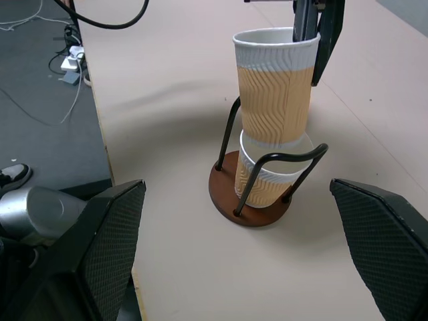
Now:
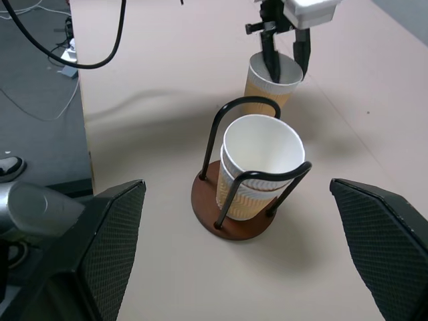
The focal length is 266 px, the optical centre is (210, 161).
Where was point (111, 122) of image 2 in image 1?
[125, 120]
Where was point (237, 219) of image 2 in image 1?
[256, 206]
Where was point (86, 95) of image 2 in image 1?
[99, 95]
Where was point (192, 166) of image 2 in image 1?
[209, 157]
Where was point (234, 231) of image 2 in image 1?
[253, 218]
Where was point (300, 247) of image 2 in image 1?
[317, 230]
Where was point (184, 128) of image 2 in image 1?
[197, 122]
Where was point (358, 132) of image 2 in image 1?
[364, 120]
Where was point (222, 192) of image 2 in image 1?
[242, 179]
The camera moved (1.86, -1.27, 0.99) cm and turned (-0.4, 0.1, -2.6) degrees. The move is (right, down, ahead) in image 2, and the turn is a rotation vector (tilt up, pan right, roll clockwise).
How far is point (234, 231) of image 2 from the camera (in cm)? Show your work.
Same point in image 1: (253, 218)
Lens distortion: small
Corrected for the turn = (253, 218) rotated by (0.4, -0.1, 2.6) degrees = (250, 218)
Shift in x = 250 − 234 = 16 px
Pixels from centre = 250 − 210 = 40 px
Depth = (focal length × move right − pixels from centre × move ahead) / shift = (266 × 1.86 − 40 × 0.99) / 16 = (494.76 − 39.6) / 16 = 455.16 / 16 = 28.4 cm
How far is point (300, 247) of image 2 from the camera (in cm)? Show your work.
Same point in image 1: (317, 230)
Lens distortion: small
Corrected for the turn = (317, 230) rotated by (0.4, -0.1, 2.6) degrees = (313, 233)
Shift in y = 233 − 247 = -14 px
Pixels from centre = 233 − 161 = 72 px
Depth = (focal length × move down − pixels from centre × move ahead) / shift = (266 × (-1.27) − 72 × 0.99) / (-14) = (-337.82 − 71.28) / (-14) = -409.1 / (-14) = 29.2 cm
